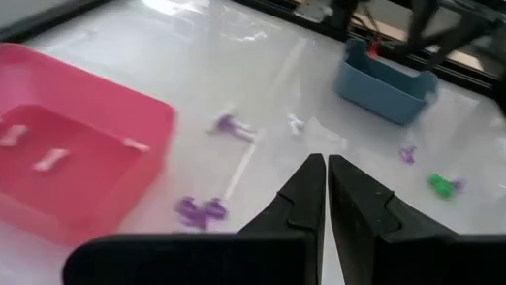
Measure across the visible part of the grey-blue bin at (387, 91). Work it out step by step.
Real size: about 13.0 cm
Edge pixels: (342, 64), (426, 104)
Size in pixels = sqrt((426 - 342)^2 + (104 - 64)^2) = 93 px
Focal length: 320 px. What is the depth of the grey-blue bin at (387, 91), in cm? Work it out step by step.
Distance from the camera = focal length * real size / size in pixels = 320 * 13.0 / 93 = 44.7 cm
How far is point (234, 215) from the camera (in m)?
0.300
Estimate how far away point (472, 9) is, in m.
0.311
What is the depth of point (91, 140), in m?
0.315
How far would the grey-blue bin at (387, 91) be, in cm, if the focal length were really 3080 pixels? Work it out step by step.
Distance from the camera = focal length * real size / size in pixels = 3080 * 13.0 / 93 = 430.5 cm
